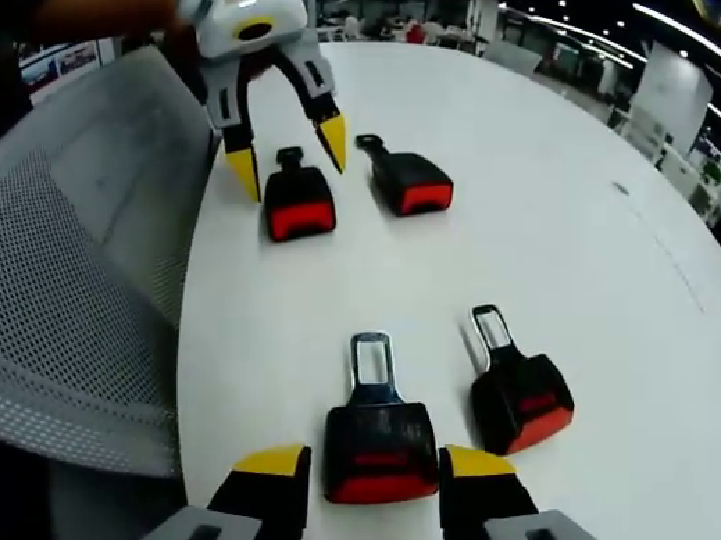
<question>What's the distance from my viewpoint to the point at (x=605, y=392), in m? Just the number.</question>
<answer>0.147</answer>
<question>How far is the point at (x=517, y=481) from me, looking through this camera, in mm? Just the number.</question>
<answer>65</answer>
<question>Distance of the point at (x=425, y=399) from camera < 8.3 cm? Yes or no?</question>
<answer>No</answer>
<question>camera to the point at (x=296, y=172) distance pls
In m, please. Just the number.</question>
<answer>0.237</answer>
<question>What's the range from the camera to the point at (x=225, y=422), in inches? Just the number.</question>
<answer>5.3</answer>
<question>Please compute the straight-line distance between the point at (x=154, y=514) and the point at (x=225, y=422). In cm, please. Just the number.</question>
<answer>8.1</answer>
